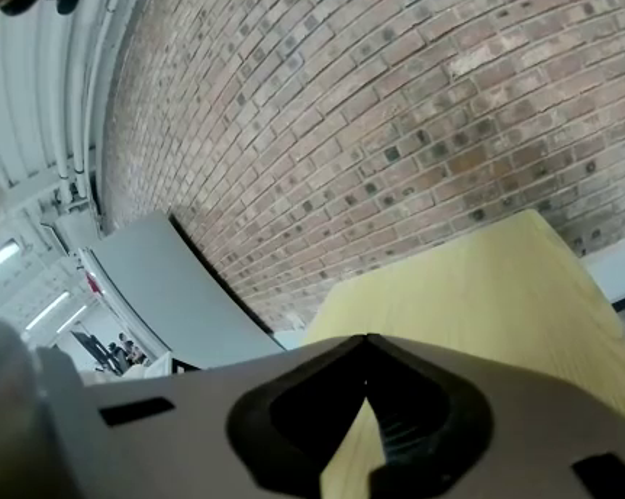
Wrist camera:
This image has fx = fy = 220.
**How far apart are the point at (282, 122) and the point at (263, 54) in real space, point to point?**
24.3 cm.

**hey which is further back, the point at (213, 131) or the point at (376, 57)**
The point at (213, 131).

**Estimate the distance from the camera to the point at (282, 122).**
68.1 cm.

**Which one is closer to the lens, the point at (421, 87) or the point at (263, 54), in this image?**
The point at (421, 87).

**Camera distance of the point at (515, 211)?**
46.6 cm.

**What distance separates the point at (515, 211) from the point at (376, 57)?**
60.8 cm.

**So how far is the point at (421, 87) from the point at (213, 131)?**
81.9 cm.

